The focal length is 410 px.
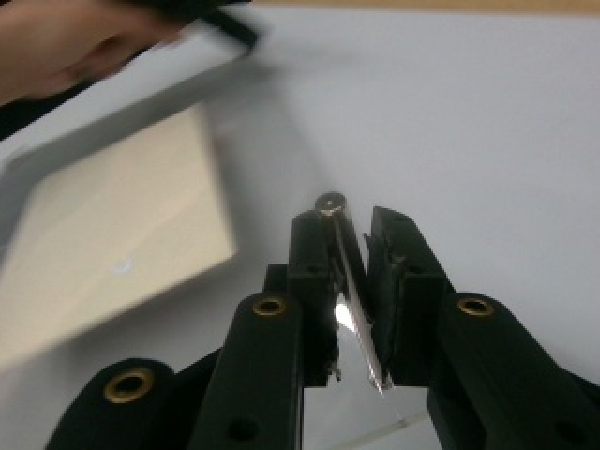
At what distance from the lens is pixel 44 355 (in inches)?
9.22

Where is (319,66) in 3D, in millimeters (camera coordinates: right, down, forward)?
(18, -145, 372)

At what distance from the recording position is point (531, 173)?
21.5 cm

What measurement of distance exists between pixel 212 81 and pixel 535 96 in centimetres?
29.9

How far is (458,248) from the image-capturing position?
0.20 m

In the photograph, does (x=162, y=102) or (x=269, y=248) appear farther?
(x=162, y=102)

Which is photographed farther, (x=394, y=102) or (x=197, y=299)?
(x=394, y=102)

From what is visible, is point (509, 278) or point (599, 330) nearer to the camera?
point (599, 330)

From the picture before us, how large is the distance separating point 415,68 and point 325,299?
0.29 meters

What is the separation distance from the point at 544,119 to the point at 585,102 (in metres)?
0.03

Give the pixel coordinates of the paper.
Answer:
(100, 244)

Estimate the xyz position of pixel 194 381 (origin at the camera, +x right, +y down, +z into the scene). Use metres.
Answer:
(-0.017, 0.025, 0.065)

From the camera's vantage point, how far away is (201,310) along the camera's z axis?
0.726 feet

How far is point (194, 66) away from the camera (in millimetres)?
467

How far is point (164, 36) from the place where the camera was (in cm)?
28.7

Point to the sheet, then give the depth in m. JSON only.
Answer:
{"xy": [250, 160], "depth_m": 0.302}

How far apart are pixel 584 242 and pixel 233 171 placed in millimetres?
219

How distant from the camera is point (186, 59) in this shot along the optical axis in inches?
19.27

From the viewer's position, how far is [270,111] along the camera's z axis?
343mm
